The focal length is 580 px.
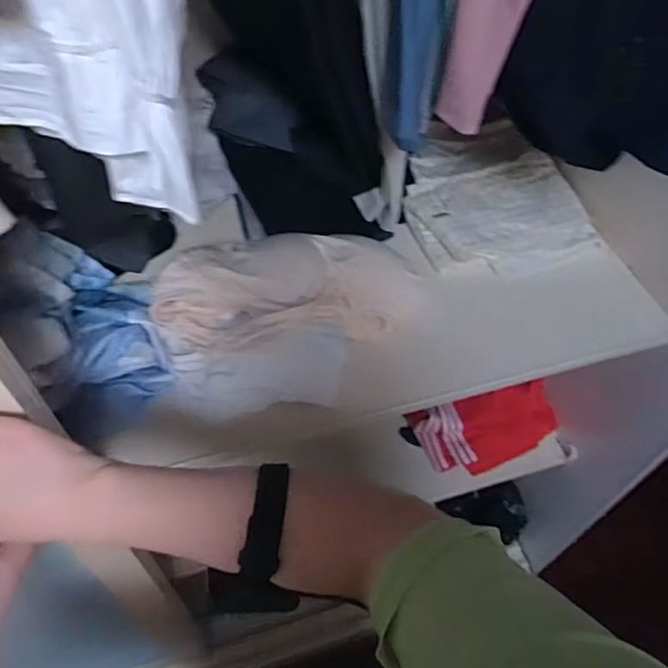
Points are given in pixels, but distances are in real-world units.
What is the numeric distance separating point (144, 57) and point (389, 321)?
1.649 feet

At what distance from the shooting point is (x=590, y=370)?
51.28 inches

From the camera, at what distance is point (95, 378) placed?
685 mm

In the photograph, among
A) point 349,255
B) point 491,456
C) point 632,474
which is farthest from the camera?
point 632,474

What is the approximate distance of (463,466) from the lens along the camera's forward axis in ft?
3.73

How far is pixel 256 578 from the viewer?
1.372ft

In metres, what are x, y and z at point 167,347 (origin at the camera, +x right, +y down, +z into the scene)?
(-0.210, 0.017, 0.736)

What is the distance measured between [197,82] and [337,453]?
0.76 m

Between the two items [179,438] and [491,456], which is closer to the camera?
[179,438]

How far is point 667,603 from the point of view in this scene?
1.36 meters

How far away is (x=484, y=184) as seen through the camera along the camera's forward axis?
3.071 ft

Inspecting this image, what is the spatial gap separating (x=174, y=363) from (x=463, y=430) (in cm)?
64.8

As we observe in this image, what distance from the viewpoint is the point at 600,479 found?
4.822ft

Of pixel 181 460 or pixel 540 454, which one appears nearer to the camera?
pixel 181 460

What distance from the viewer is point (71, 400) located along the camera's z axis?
0.68 metres

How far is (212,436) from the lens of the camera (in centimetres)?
73.5

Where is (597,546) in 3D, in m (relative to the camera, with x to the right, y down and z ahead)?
(0.672, 0.540, 1.487)

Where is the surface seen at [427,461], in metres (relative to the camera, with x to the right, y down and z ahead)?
(0.187, 0.257, 1.172)

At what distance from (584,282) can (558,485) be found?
2.453ft

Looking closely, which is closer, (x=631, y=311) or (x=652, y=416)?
(x=631, y=311)

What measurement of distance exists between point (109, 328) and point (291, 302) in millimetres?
221

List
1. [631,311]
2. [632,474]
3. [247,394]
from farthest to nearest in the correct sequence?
[632,474]
[631,311]
[247,394]

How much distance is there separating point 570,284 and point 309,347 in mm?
535
